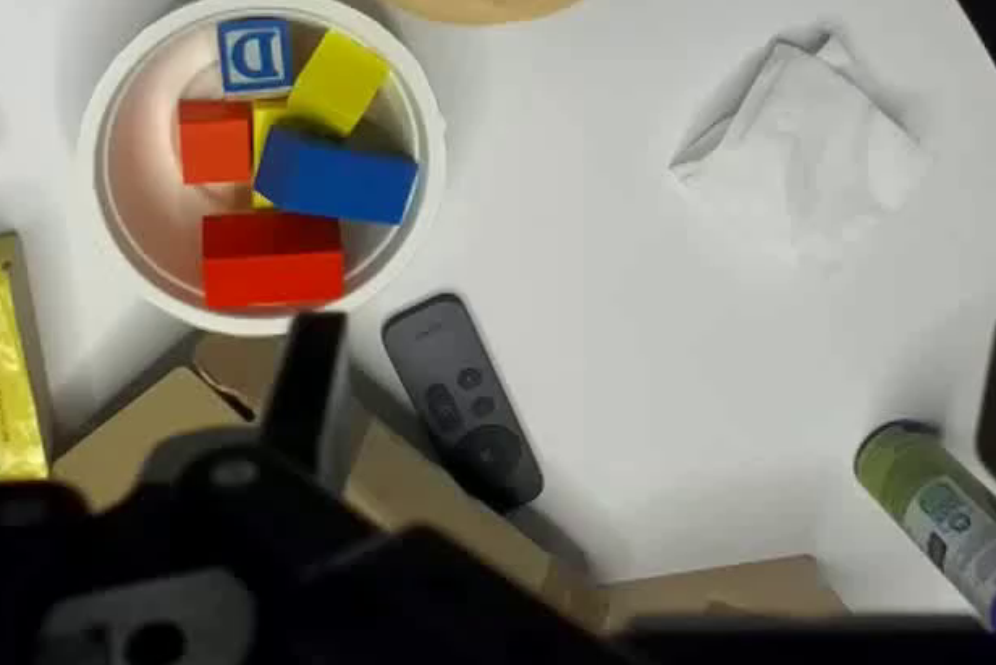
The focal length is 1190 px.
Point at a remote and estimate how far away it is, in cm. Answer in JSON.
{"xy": [461, 393], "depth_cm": 63.2}
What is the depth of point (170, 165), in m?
0.539
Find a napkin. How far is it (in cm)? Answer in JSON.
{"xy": [804, 148], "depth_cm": 59.5}
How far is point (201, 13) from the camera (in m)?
0.484
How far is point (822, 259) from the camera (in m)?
0.622
